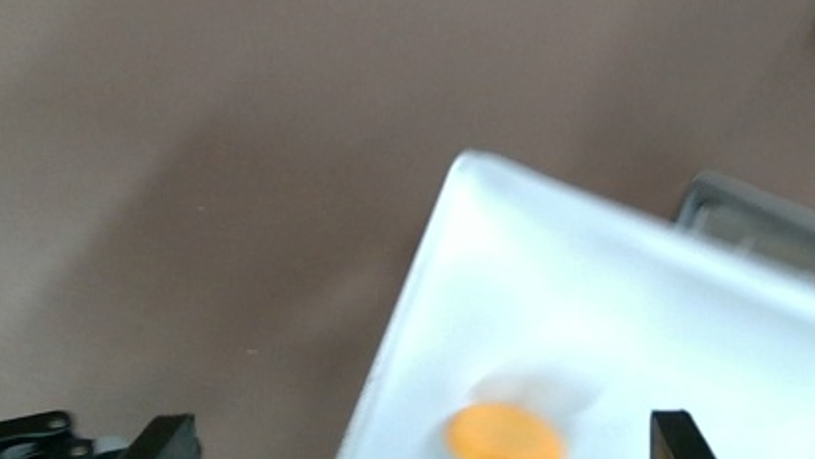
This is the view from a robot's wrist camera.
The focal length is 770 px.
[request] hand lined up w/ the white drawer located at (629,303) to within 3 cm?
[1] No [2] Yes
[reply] 1
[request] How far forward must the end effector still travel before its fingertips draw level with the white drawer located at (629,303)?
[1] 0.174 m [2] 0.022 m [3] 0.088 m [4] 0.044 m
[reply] 3
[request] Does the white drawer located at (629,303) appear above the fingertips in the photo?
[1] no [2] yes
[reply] 2
